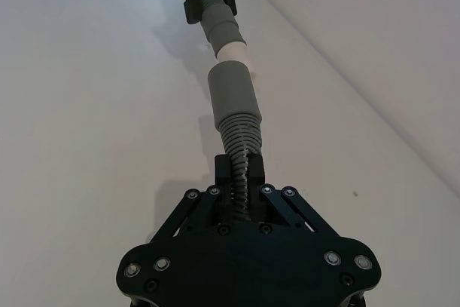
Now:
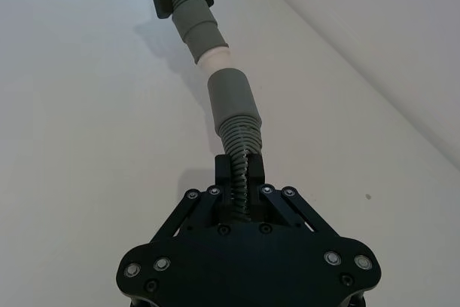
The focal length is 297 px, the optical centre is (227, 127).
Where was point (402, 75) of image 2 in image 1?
[385, 89]
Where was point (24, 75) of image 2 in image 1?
[34, 69]
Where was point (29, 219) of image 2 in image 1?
[41, 203]
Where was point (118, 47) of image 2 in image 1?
[123, 48]
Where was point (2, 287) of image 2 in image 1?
[17, 262]
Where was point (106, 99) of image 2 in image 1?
[112, 96]
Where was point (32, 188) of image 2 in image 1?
[43, 174]
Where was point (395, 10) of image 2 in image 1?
[381, 29]
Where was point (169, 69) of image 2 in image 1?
[172, 71]
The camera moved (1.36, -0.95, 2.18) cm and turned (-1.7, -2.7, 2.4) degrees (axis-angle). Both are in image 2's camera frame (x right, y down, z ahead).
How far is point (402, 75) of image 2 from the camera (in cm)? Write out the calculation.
Same point in image 1: (385, 89)
Lens distortion: small
Without the rotation = (385, 89) rotated by (1.7, 2.7, -2.4) degrees = (402, 72)
Parallax in y = 72 - 75 = -3 px, too small to triangulate
Depth by eye: about 45.4 cm
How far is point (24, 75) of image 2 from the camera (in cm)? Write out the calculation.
Same point in image 1: (34, 69)
Lens distortion: small
Without the rotation = (34, 69) rotated by (1.7, 2.7, -2.4) degrees = (50, 69)
Parallax in x = 50 - 24 = 26 px
Pixels from centre = 50 - 227 = -177 px
Depth = (focal length * move right - pixels from centre * move ahead) / parallax = (297 * 1.36 - (-177) * 2.18) / 26 = (403.92 - (-385.86)) / 26 = 789.78 / 26 = 30.4 cm
